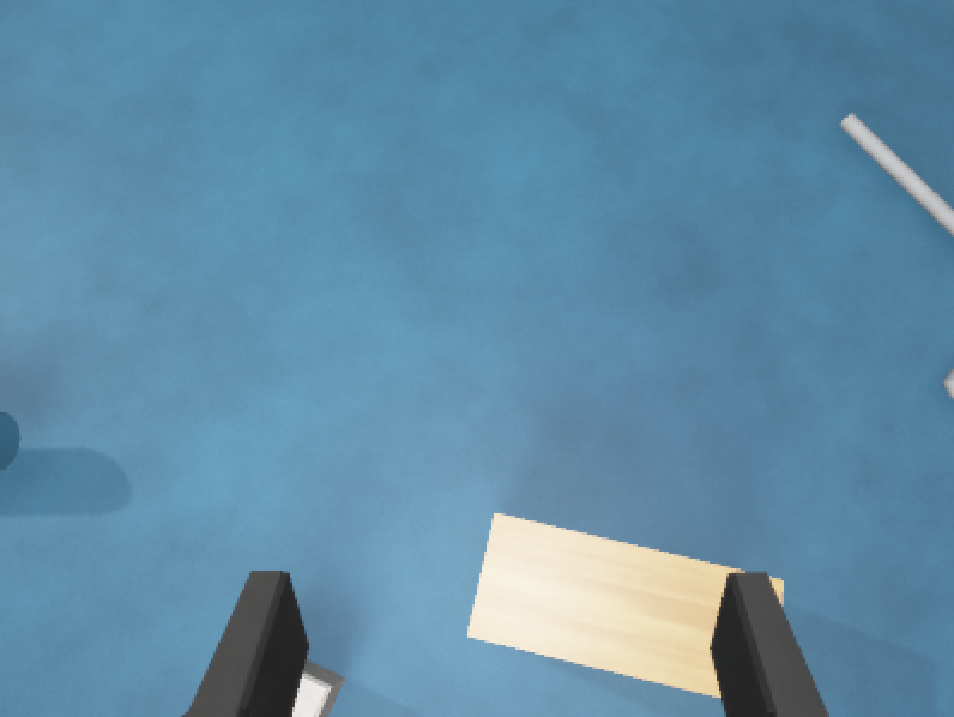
Identify the one nearer the gripper fingertips: the block seen at (600, 603) or the spot at (310, 77). -> block seen at (600, 603)
pointing line of jaws within 0.8 in of the spot at (506, 310) -> No
If the hand keeps moving straight where it points, how far until the fingertips are level with the spot at (506, 310) (inches)? -> 6.0
